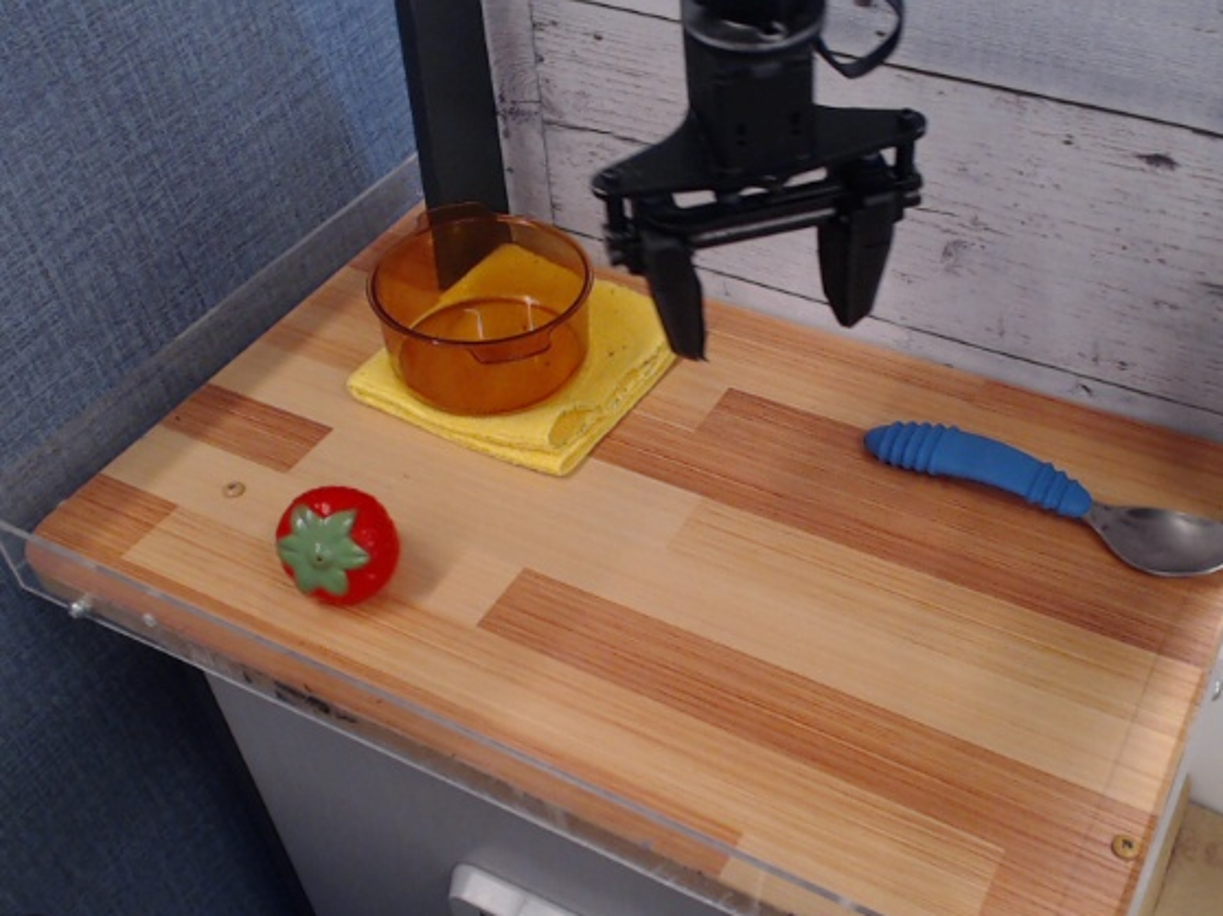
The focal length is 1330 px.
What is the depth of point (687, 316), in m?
0.42
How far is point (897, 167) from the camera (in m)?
0.41
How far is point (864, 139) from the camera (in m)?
0.40
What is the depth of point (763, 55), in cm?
35.5
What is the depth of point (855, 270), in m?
0.42
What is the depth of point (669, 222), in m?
0.40
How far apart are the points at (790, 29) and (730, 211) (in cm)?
6.7
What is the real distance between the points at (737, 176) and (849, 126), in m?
0.04
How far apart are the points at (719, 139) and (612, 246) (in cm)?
4.8
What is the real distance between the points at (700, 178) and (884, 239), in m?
0.06
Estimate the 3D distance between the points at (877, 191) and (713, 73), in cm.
6.9
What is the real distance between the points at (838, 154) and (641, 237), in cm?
6.4
